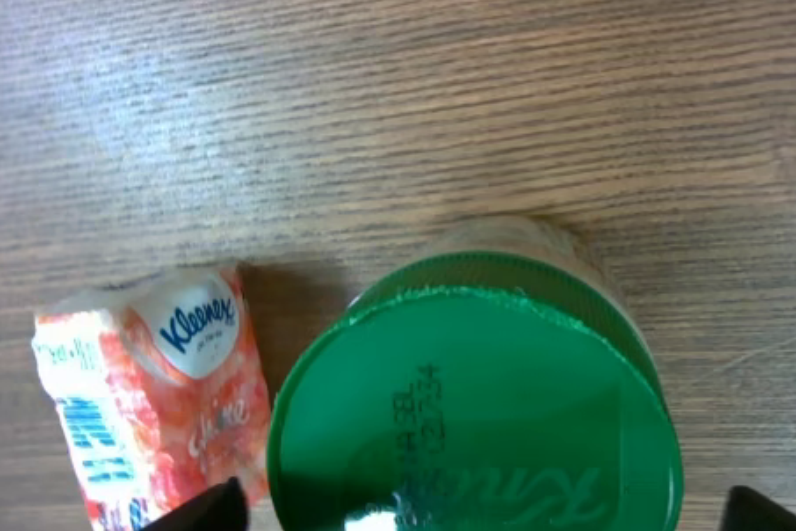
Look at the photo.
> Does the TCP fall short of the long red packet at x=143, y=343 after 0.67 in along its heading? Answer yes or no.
yes
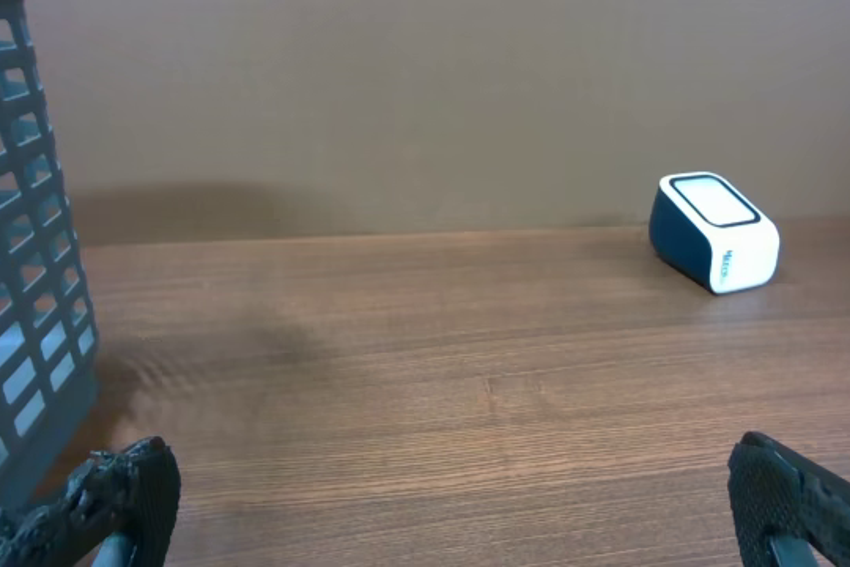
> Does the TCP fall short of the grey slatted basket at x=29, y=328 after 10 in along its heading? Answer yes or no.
no
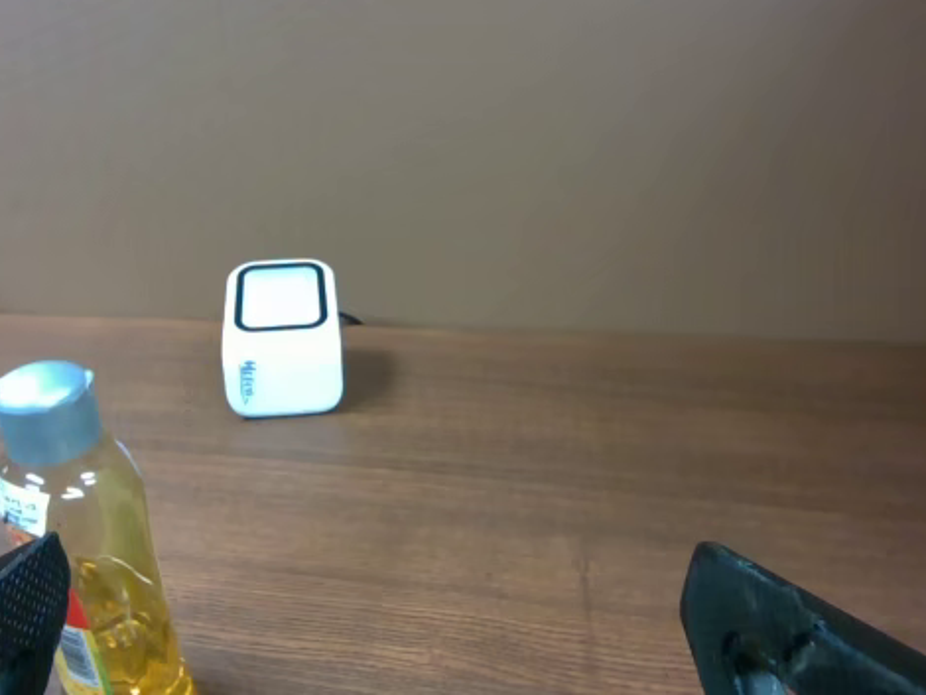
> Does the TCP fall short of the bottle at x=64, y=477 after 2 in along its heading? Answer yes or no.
yes
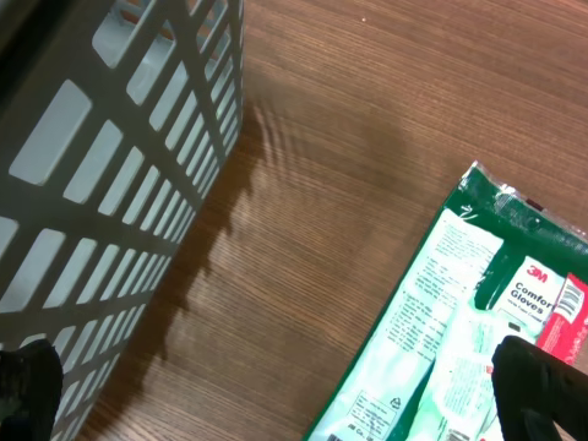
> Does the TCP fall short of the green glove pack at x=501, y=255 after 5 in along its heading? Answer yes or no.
yes
